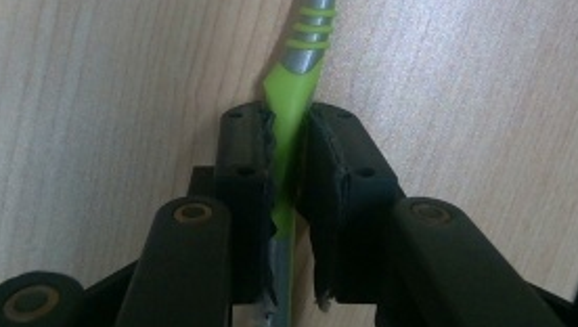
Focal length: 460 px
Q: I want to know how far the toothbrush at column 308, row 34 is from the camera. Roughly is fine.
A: The toothbrush at column 308, row 34 sits about 10 cm away.
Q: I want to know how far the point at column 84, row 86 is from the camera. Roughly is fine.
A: The point at column 84, row 86 sits about 10 cm away.
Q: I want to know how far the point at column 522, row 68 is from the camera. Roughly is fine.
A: The point at column 522, row 68 sits about 11 cm away.
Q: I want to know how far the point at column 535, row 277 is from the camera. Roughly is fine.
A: The point at column 535, row 277 sits about 12 cm away.
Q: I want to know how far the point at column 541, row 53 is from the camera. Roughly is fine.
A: The point at column 541, row 53 sits about 11 cm away.
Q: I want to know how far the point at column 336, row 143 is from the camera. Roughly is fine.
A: The point at column 336, row 143 sits about 8 cm away.
